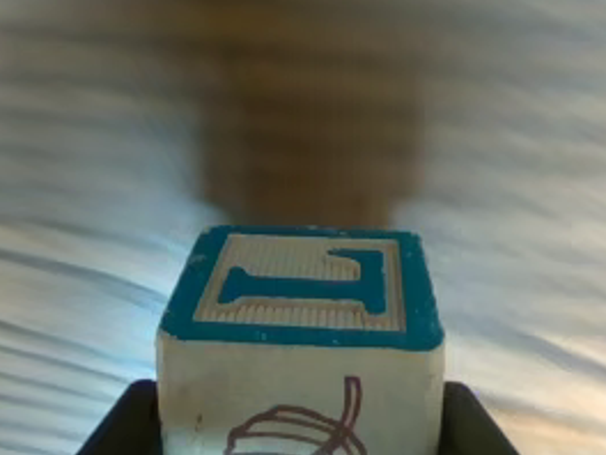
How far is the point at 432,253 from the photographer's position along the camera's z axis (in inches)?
4.82

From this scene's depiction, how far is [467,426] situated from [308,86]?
5.2cm

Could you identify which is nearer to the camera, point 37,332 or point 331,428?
point 331,428

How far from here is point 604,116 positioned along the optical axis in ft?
0.365

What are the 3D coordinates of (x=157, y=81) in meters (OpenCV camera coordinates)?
(-0.021, -0.021, 0.108)

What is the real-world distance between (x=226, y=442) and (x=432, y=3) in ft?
0.210

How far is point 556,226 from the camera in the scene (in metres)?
0.120

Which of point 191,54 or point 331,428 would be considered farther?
point 191,54

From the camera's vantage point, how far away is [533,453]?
0.143m

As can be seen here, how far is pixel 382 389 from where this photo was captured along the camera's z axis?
82 millimetres

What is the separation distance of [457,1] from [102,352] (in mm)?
83

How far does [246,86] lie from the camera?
0.108 metres

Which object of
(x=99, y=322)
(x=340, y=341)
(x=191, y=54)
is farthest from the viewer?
(x=99, y=322)

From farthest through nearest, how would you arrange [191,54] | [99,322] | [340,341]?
[99,322], [191,54], [340,341]

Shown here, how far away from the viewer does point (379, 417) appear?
8.3 cm

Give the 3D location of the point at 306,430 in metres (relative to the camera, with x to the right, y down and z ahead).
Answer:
(0.000, 0.022, 0.084)

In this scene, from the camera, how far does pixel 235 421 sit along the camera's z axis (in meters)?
0.084

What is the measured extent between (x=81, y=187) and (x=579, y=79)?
7.7cm

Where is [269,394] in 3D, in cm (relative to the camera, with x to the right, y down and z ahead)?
(-0.4, 1.8, 8.2)

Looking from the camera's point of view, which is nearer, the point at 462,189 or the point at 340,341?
the point at 340,341

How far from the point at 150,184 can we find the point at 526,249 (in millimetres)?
61

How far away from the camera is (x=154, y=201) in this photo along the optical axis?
0.117 meters
